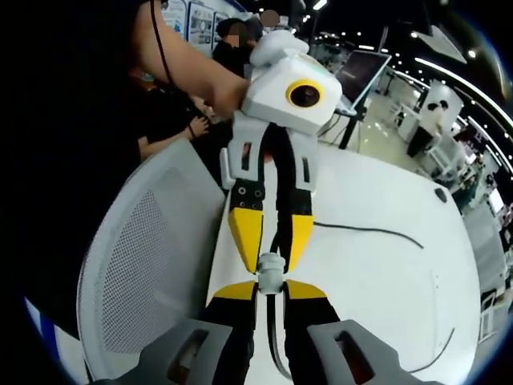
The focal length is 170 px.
Before I do anything, I need to know how wide the gland is. A rough figure will do. Tell me briefly.
Measured across, the gland comes to 2 centimeters.
